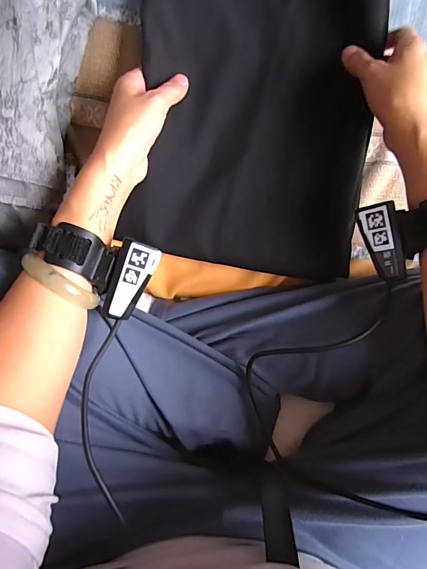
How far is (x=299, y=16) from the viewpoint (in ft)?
1.249

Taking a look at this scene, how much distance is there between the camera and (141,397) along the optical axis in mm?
378

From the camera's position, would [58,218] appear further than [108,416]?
No

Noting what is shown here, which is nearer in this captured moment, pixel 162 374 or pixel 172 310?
pixel 162 374

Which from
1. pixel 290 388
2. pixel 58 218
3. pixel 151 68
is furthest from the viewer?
pixel 290 388

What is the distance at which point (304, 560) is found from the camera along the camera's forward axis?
333 millimetres

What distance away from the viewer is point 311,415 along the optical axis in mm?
431

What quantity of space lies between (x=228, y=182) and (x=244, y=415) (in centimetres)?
24.5

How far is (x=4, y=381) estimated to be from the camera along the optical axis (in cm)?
27.3

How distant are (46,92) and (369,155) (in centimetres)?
33.3

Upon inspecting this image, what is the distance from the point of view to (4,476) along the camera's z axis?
23.7 centimetres

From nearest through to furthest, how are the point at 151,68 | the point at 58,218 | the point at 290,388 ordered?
the point at 58,218, the point at 151,68, the point at 290,388

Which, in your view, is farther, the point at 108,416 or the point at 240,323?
the point at 240,323

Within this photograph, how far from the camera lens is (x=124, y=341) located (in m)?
0.368

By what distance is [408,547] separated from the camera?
0.350 meters

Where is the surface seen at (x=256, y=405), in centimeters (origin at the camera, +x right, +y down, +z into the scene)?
(4.6, 12.9, 41.6)

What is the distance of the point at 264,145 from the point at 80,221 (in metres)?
0.202

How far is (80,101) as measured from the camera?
1.331 ft

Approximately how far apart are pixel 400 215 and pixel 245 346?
0.195 m

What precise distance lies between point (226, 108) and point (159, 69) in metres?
0.074

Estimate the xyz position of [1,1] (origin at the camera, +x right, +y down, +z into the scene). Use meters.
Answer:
(-0.173, -0.231, 0.310)

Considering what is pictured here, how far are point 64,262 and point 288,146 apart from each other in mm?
247

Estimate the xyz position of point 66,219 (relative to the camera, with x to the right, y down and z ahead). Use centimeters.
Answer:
(-11.7, -5.2, 30.6)
